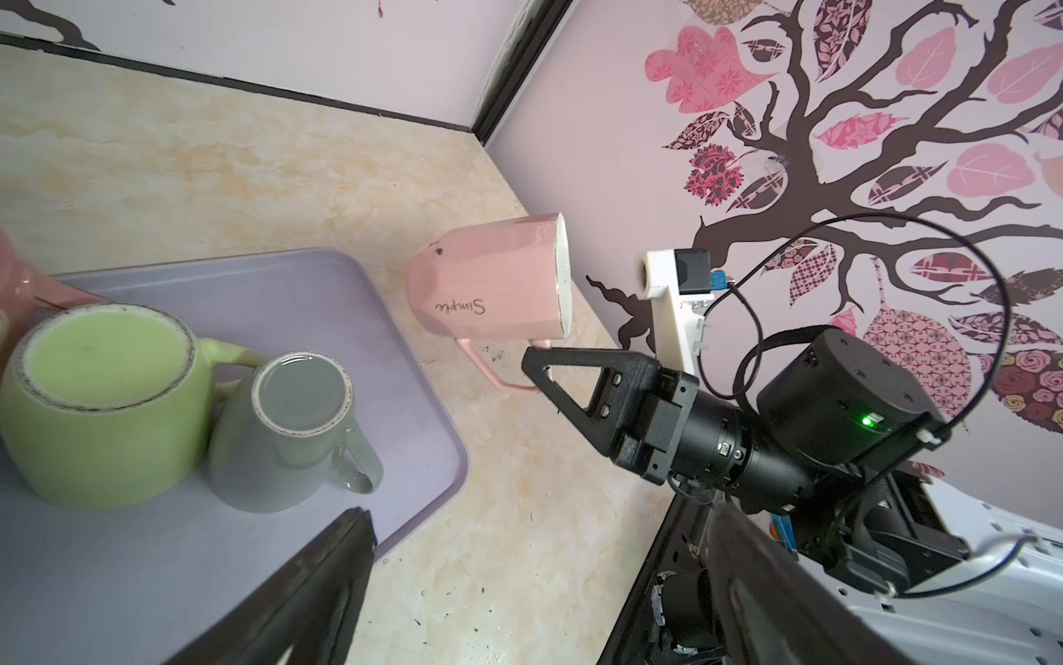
<question>What's the grasp width for the grey mug located at (x=285, y=430)?</question>
<answer>around 88 mm</answer>
